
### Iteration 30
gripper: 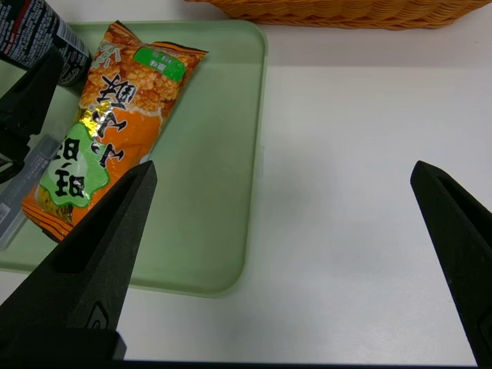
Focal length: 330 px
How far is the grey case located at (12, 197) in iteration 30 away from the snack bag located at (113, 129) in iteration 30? ~14.3 cm

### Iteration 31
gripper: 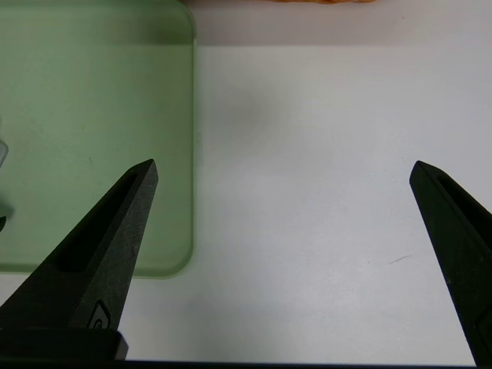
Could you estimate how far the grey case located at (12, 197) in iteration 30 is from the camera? ~33.3 cm
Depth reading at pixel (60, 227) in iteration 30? ~30.6 cm
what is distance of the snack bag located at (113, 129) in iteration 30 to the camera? ~28.1 cm
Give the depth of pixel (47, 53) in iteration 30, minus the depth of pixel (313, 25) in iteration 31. -5.6 cm
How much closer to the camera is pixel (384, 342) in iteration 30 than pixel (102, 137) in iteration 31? 6.8 cm
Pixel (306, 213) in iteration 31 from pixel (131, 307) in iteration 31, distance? ~20.0 cm
